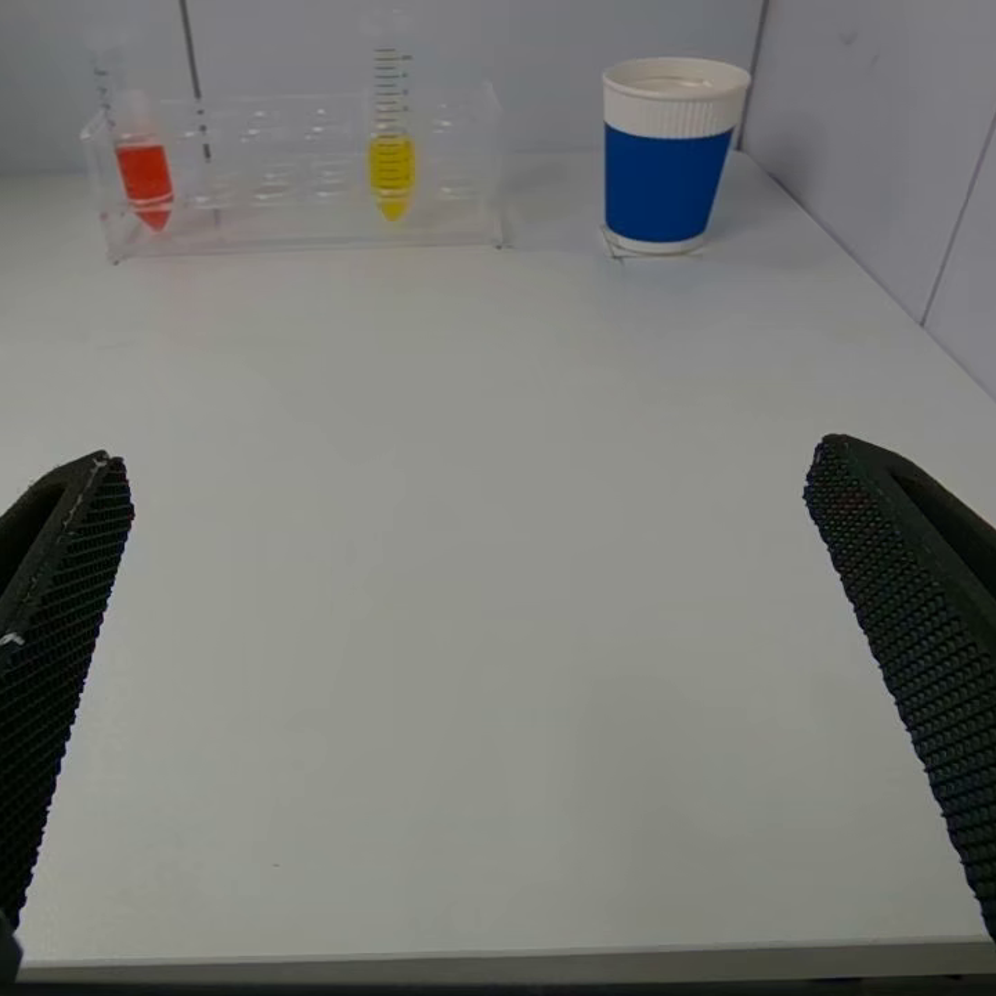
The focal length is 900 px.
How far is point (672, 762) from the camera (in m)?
0.25
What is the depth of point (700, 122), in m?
0.46
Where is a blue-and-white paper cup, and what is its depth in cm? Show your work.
Position in the image: (672, 98)
Endpoints: (677, 57), (677, 252)
Size in the image = 252 - 57 = 195 px
Real size: about 10.7 cm
Distance from the camera = focal length * real size / size in the image = 900 * 10.7 / 195 = 49.4 cm
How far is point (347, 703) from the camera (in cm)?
27.0
